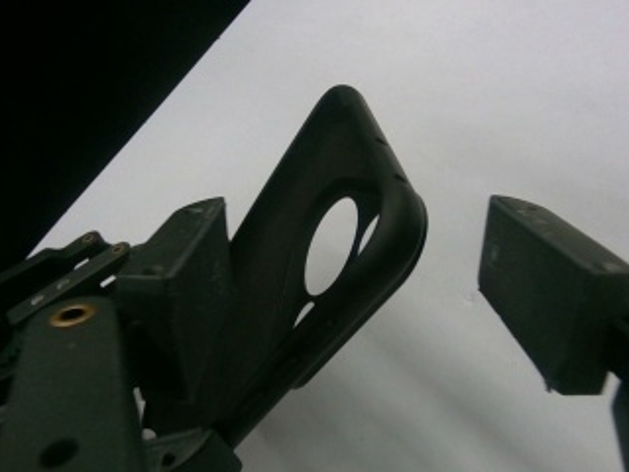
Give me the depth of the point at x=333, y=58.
Maybe 13.9in.
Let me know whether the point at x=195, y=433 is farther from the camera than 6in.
no
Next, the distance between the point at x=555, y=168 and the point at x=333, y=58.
Roughly 8.3in in a straight line.
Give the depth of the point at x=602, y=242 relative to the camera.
I'd say 7.2in.
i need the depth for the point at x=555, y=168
About 8.3in from the camera.
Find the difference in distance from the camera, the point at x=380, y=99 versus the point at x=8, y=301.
Close to 5.3in.
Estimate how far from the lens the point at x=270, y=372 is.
4.1in, roughly.
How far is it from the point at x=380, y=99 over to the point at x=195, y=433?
~10.0in
